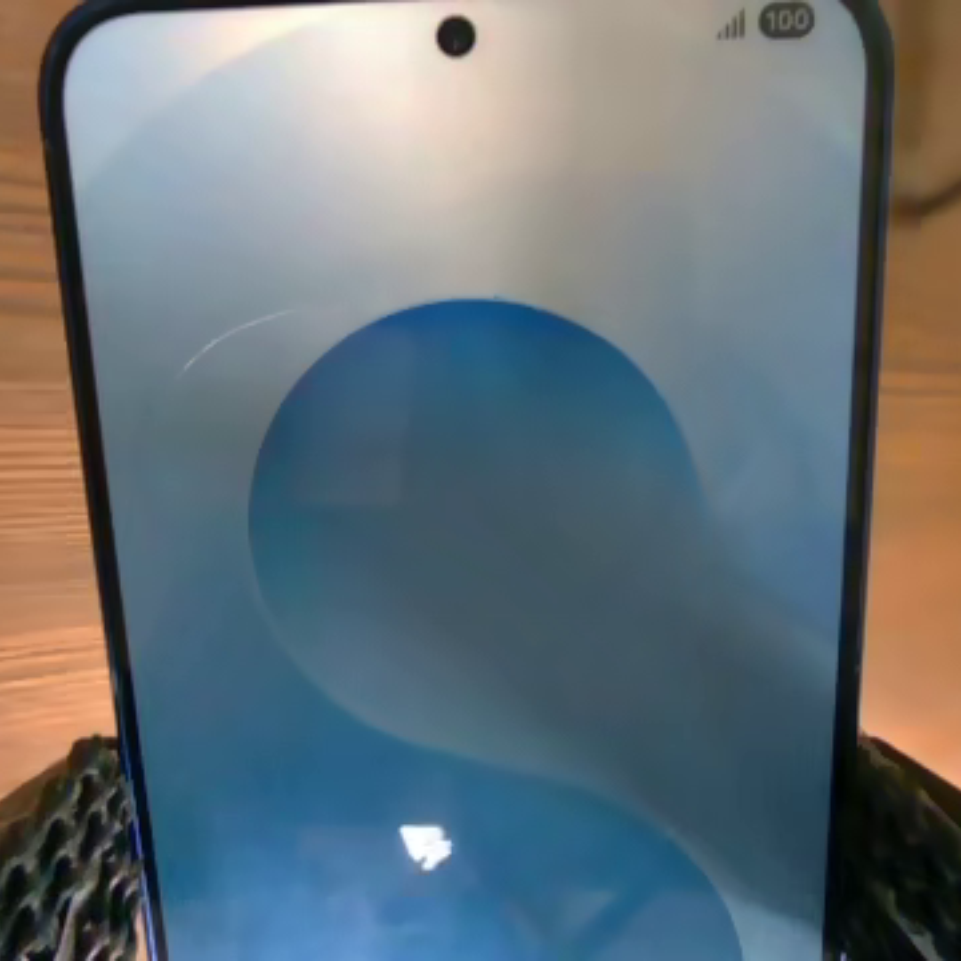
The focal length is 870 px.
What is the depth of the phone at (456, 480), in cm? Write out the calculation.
Real size ~ 7.5 cm
Opposite edges: (86, 480), (868, 480)
Size in the image = 868 - 86 = 782 px
Distance = focal length * real size / size in the image = 870 * 7.5 / 782 = 8.3 cm
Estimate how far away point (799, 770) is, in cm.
8.7
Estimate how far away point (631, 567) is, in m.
0.083
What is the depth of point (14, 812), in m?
0.074
